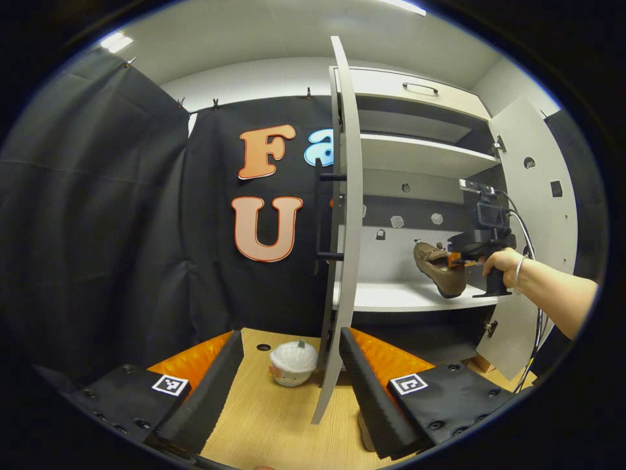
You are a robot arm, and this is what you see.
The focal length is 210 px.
The range from the camera to the shelf located at (396,297) is 0.516m.
The range from the camera to point (302,216) is 0.942m.
From the lens, point (180,155) is about 0.947m away.
The camera sees the small white round pot located at (293,362) at a depth of 0.475m.
